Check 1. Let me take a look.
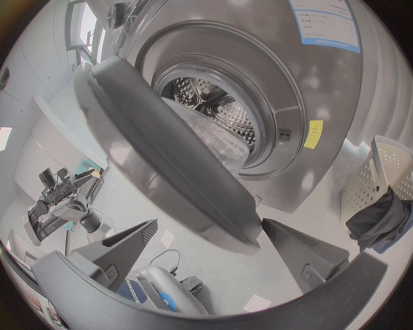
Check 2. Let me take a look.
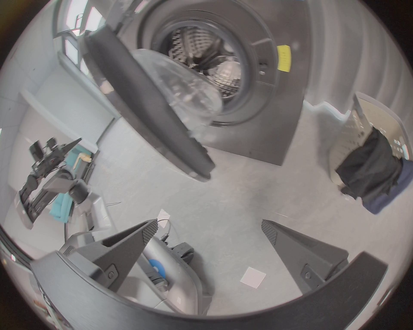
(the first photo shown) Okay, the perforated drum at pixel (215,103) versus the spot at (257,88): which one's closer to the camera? spot at (257,88)
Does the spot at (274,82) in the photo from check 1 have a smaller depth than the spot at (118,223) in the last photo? yes
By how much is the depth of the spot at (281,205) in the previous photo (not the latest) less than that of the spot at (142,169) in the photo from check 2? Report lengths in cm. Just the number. 55.7
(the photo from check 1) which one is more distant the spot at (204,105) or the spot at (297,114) spot at (204,105)
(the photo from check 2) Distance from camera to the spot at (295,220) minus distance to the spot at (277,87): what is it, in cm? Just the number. 17.8
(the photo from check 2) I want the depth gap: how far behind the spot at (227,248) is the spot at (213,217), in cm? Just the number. 9.4
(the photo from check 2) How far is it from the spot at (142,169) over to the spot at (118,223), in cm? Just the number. 55.6
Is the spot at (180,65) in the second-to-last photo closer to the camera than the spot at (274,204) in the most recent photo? yes
